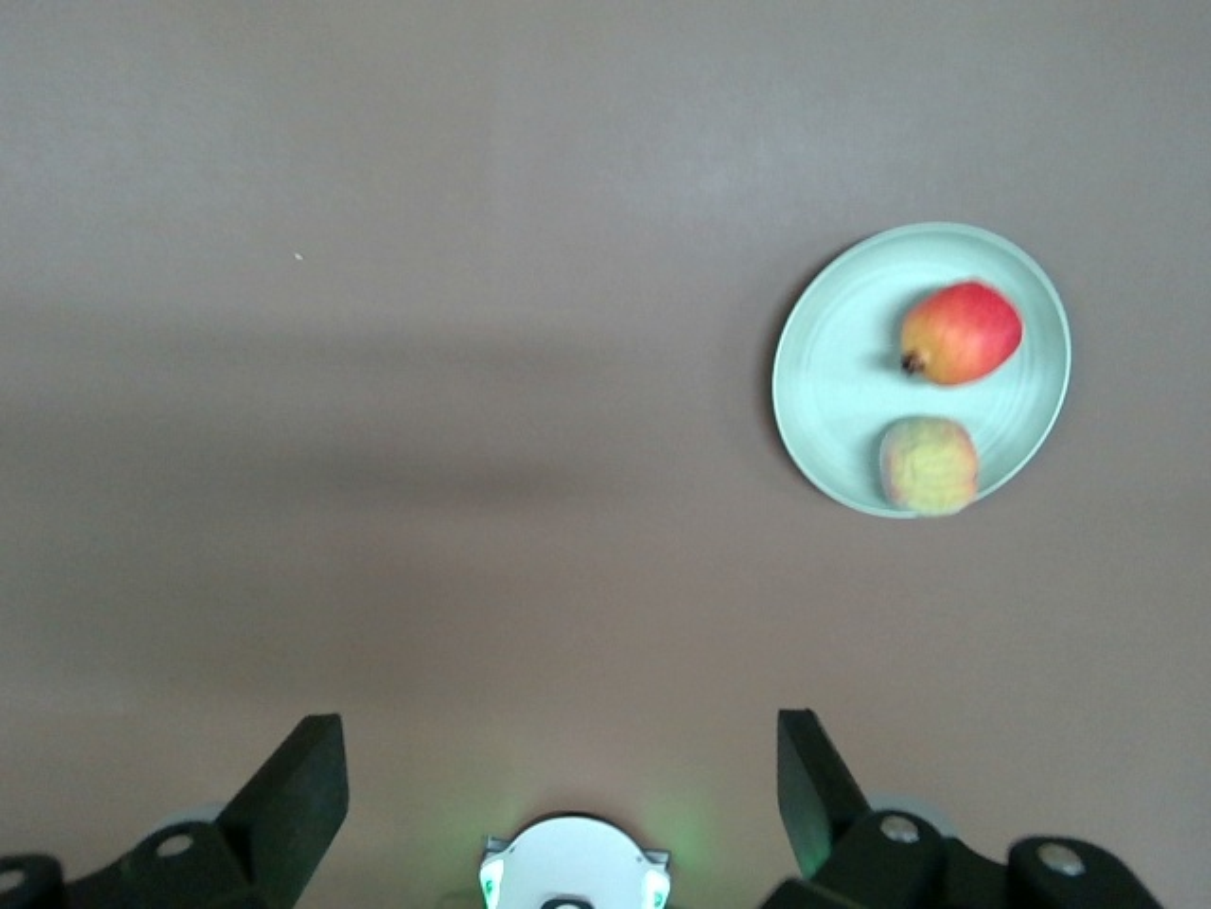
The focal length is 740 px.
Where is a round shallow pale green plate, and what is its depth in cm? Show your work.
Position in the image: (842, 389)
Endpoints: (775, 409), (1066, 326)
Apparent size = √((1066 - 775)² + (409 - 326)²) = 303 px
Physical size ≈ 22.3 cm
Distance from the camera = focal length × physical size / apparent size = 740 × 22.3 / 303 = 54.5 cm
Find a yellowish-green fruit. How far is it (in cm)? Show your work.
Position in the image: (928, 453)
Endpoints: (929, 417), (929, 514)
Apparent size = 514 - 417 = 97 px
Physical size ≈ 7.4 cm
Distance from the camera = focal length × physical size / apparent size = 740 × 7.4 / 97 = 56.5 cm
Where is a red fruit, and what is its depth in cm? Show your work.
Position in the image: (960, 332)
Endpoints: (936, 292), (979, 377)
Apparent size = √((979 - 936)² + (377 - 292)²) = 95 px
Physical size ≈ 6.8 cm
Distance from the camera = focal length × physical size / apparent size = 740 × 6.8 / 95 = 53.0 cm
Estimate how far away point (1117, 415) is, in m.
0.575
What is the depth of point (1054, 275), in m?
0.548
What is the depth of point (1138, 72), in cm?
50.5
